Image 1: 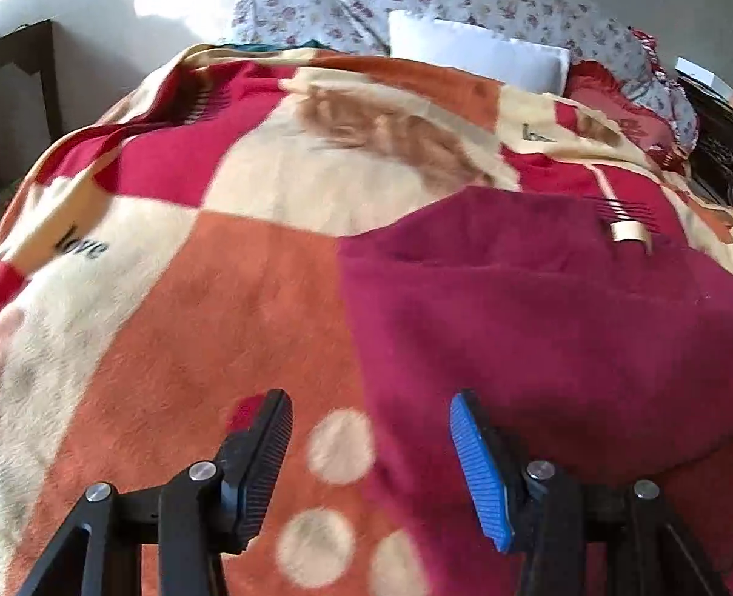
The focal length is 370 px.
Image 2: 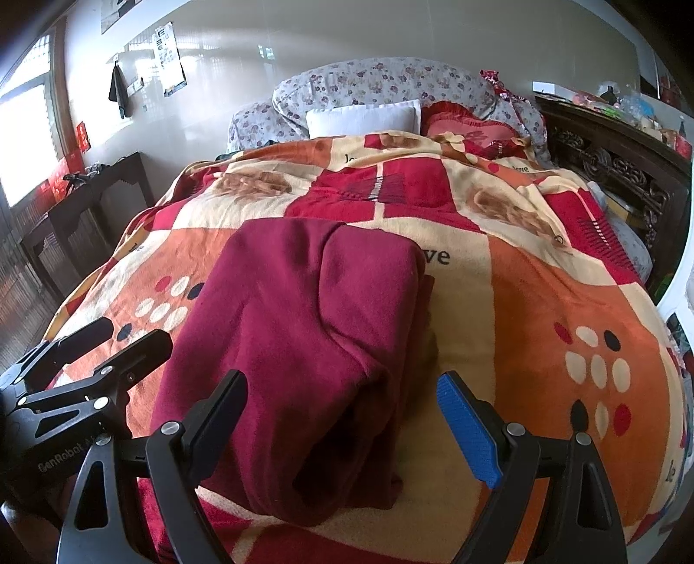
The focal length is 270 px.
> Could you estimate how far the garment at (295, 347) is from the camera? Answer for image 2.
The range from the camera to the garment at (295, 347) is 15.0cm.
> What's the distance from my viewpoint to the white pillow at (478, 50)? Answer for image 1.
In camera coordinates, the white pillow at (478, 50) has a depth of 61.0cm.
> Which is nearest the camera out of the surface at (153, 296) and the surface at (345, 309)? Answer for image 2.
Of the two, the surface at (153, 296) and the surface at (345, 309), the one nearest the camera is the surface at (345, 309).
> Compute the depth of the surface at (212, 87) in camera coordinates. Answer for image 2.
Judging by eye, the surface at (212, 87) is 98.0cm from the camera.
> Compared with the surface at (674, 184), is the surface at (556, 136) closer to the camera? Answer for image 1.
yes
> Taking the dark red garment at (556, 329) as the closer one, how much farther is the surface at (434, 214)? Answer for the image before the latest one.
The distance from the camera to the surface at (434, 214) exceeds that to the dark red garment at (556, 329) by 4.3cm.
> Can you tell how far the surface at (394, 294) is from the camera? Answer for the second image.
Looking through the camera, the surface at (394, 294) is about 16.5cm away.
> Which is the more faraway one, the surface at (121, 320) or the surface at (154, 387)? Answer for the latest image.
Ranking the surface at (121, 320) and the surface at (154, 387) by depth, the farther comes out as the surface at (121, 320).
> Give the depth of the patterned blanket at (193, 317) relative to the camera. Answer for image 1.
The distance from the camera to the patterned blanket at (193, 317) is 18.8cm.
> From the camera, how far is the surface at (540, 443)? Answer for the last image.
Along the camera's viewing axis, the surface at (540, 443) is 5.8cm out.
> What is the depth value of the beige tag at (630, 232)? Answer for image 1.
From where the picture was taken, the beige tag at (630, 232) is about 24.3cm away.
